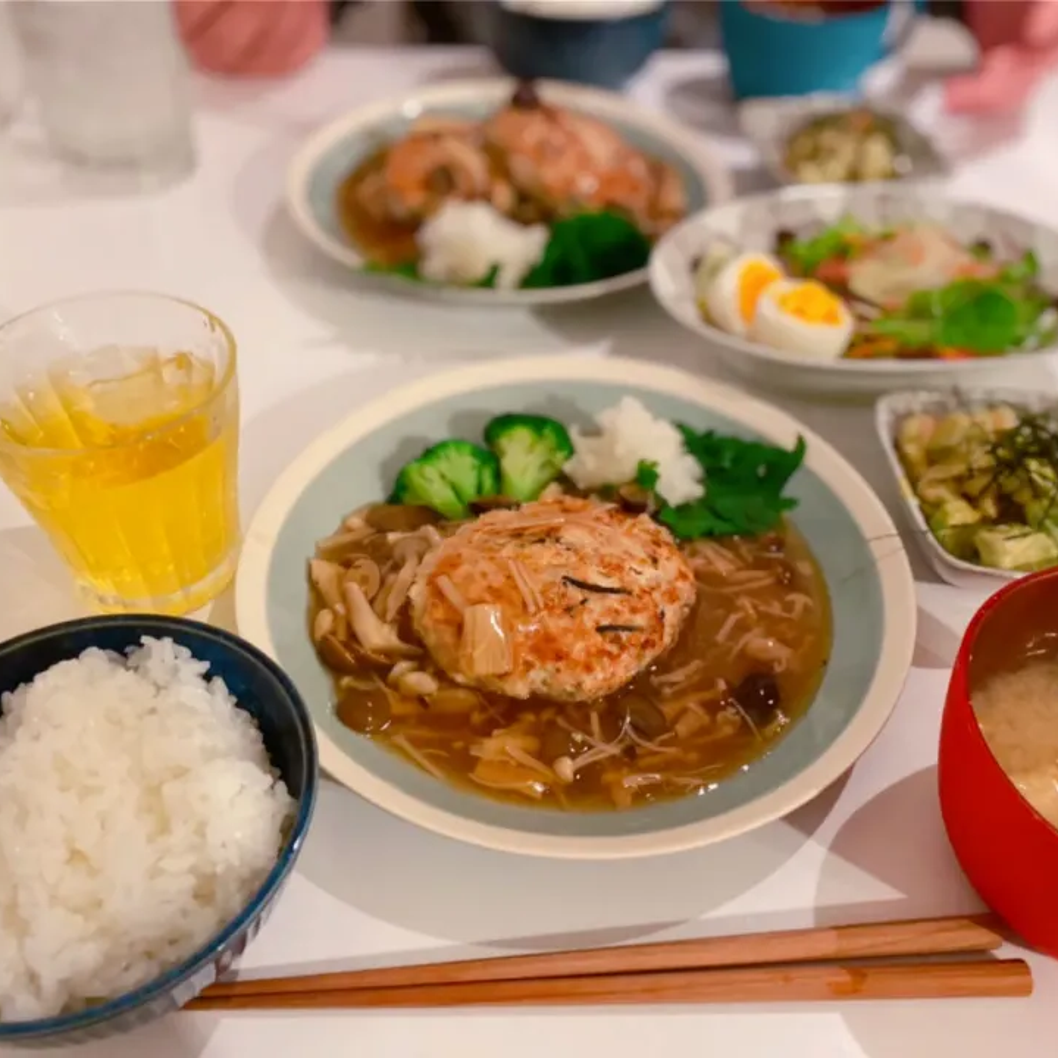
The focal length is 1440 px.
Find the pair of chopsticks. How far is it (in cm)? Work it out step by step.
Pixel: (675, 974)
Opposite edges: (193, 1004), (1021, 963)
Size in the image = √((1021 − 193)² + (1004 − 963)²) = 829 px
Real size ≈ 22.9 cm
Depth = focal length × real size ÷ size in the image = 1440 × 22.9 ÷ 829 = 39.8 cm
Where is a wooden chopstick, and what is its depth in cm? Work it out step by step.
Pixel: (675, 989)
Opposite edges: (187, 1007), (1027, 977)
Size in the image = √((1027 − 187)² + (1007 − 977)²) = 841 px
Real size ≈ 23.1 cm
Depth = focal length × real size ÷ size in the image = 1440 × 23.1 ÷ 841 = 39.6 cm
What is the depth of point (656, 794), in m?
0.436
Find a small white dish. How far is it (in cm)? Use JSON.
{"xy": [872, 215], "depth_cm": 66.7}
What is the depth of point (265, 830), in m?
0.388
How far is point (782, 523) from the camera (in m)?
0.521
